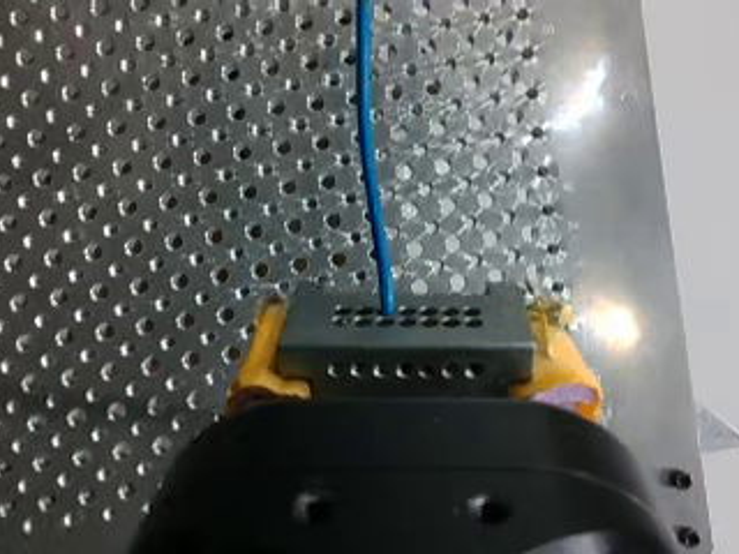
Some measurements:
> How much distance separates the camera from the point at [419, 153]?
The camera is 37.3 cm from the point at [419, 153].
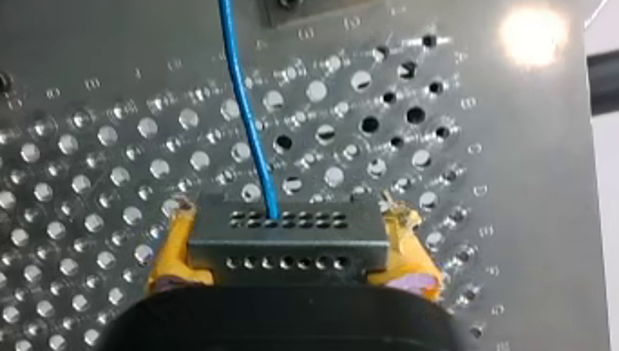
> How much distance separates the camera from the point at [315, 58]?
The camera is 24.5 cm from the point at [315, 58].
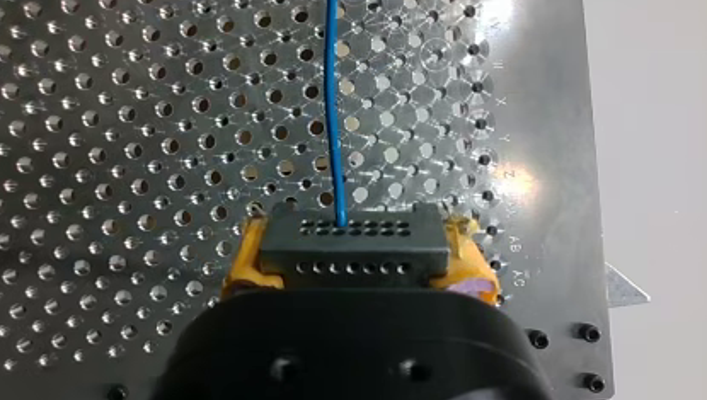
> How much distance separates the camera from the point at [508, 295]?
The camera is 30.6 cm from the point at [508, 295].
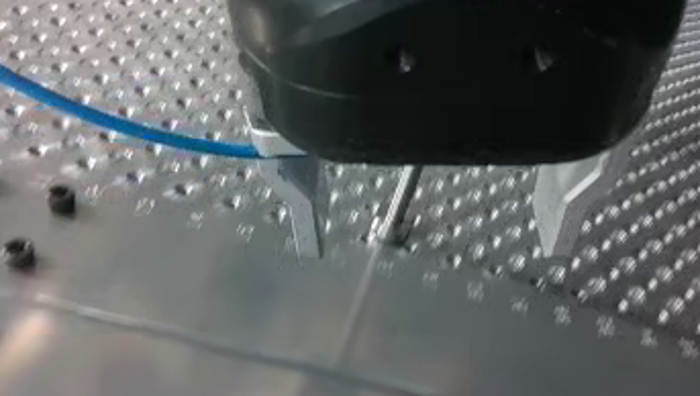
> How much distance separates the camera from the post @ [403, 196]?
The camera is 26.3 cm from the post @ [403, 196].
